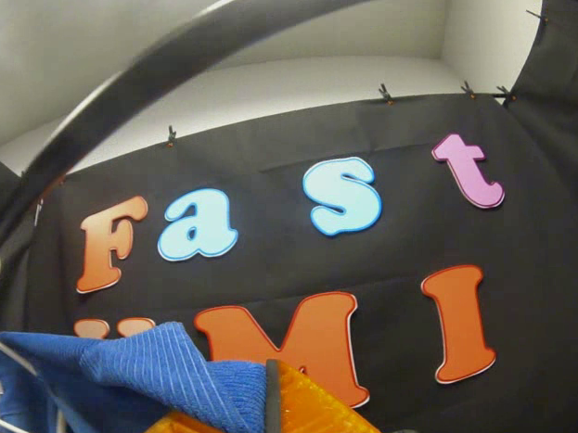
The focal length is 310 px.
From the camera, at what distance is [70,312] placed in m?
0.714

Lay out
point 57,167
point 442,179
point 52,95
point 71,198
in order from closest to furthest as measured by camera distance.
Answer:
point 57,167 < point 442,179 < point 71,198 < point 52,95

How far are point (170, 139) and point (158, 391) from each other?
1181 millimetres

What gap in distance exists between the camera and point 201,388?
9.1 centimetres

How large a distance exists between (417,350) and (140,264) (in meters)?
0.776

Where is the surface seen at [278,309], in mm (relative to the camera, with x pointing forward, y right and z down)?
(633, -19, 234)

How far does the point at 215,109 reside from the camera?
1.765 metres

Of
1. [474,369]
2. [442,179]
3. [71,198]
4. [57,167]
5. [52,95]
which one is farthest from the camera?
[52,95]

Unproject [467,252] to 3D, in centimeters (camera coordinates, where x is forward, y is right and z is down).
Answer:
(63.8, 44.7, 9.3)

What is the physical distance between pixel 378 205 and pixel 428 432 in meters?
0.648

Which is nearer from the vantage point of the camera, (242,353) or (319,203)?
(242,353)

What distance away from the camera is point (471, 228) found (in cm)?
67.3

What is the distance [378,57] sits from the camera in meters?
2.038

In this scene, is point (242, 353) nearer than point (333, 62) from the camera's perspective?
Yes

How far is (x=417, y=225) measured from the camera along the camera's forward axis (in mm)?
700

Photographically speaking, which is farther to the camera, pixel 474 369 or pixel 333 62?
pixel 333 62

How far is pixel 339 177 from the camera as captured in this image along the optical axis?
82.9 cm

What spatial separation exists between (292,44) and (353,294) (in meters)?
2.168

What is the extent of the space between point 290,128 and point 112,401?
3.326 feet

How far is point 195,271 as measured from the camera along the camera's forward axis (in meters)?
0.736

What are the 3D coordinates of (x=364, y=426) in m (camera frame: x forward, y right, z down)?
(0.073, 0.028, 0.078)

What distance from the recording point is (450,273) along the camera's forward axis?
2.020 ft

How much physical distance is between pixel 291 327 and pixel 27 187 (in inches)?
23.30
